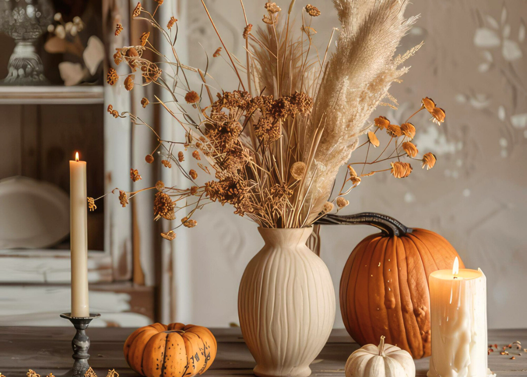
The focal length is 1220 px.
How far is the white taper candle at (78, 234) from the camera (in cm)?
175.9
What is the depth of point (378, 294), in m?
1.899
